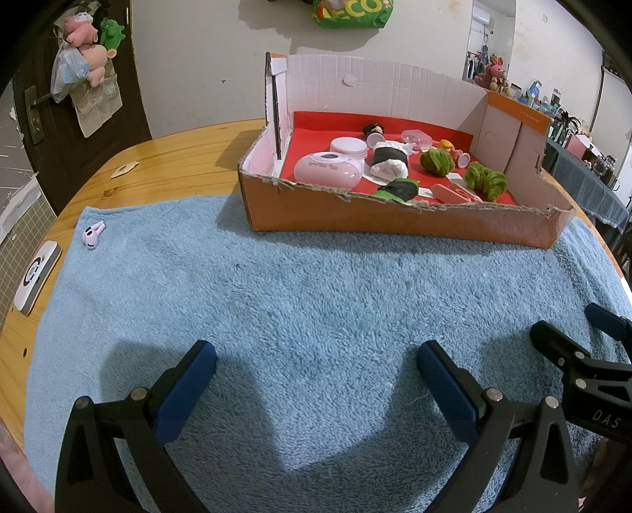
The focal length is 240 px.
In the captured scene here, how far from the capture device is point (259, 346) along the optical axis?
0.111m

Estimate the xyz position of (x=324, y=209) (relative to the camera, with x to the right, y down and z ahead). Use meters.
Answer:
(0.005, -0.035, 0.129)

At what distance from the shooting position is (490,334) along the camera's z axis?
0.112 m

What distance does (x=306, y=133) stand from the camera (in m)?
0.266

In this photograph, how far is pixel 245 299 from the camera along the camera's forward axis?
127 mm

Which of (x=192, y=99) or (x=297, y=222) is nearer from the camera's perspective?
(x=297, y=222)

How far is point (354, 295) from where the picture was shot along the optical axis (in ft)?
0.422

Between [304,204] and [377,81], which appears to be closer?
[304,204]

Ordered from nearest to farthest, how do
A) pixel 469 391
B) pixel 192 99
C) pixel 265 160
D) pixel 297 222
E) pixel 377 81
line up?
pixel 469 391 → pixel 297 222 → pixel 265 160 → pixel 377 81 → pixel 192 99

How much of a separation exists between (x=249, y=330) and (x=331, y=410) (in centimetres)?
5.6

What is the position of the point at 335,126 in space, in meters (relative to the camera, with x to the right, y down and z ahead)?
(0.024, -0.188, 0.268)

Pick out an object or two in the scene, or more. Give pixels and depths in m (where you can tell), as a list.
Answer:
- cardboard box (395, 221): 0.134 m
- small lilac earbud (92, 235)
- blue towel (316, 298): 0.127 m

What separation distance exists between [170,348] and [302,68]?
306 millimetres

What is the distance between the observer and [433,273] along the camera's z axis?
13.8cm

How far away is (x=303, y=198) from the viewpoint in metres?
0.123

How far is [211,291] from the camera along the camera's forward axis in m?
0.129

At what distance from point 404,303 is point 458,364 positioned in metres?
0.045

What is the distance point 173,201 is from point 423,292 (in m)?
0.210
